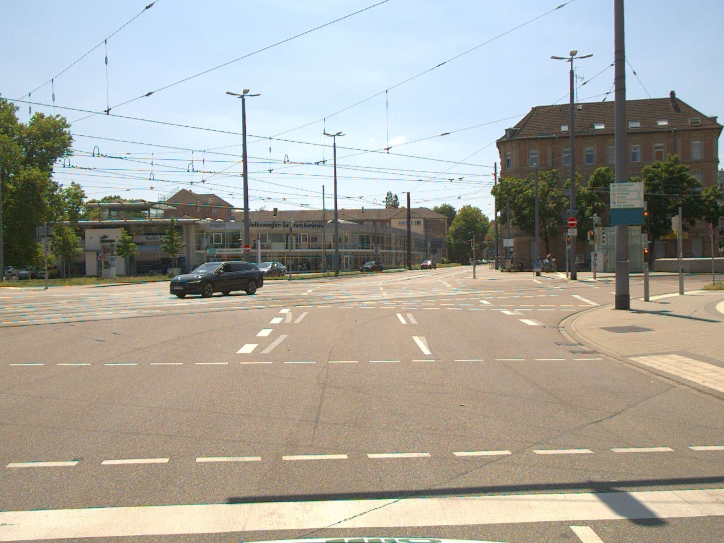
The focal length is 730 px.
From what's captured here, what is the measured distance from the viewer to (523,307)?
24319 millimetres

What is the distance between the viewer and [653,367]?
11224 mm

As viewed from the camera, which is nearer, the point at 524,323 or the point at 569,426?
the point at 569,426

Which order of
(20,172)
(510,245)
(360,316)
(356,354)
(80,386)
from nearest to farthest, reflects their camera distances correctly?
(80,386), (356,354), (360,316), (20,172), (510,245)

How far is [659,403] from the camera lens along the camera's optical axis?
8350 millimetres

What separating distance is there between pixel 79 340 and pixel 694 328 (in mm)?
12916

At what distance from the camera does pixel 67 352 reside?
12705mm

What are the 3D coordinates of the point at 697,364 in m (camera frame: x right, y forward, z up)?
(5.14, 11.31, -1.35)

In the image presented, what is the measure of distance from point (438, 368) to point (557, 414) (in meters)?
3.45

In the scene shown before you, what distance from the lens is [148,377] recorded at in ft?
32.5

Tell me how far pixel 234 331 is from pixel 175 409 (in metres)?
9.23

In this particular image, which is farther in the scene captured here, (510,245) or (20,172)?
(510,245)

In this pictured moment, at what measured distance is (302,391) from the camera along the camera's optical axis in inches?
354

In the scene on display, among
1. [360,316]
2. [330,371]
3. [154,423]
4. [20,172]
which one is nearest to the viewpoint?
[154,423]

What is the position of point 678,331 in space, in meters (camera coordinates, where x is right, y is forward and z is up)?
(6.75, 15.72, -1.21)

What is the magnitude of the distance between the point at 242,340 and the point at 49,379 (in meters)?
5.44

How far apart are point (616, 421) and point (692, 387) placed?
114 inches

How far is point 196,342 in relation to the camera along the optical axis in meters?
14.6

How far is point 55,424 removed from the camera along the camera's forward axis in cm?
694

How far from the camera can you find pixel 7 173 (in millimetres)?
66017

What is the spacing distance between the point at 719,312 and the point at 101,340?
51.0ft

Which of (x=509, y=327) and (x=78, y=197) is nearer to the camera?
(x=509, y=327)

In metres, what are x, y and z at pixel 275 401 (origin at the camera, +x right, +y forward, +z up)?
(-0.98, 8.23, -1.39)
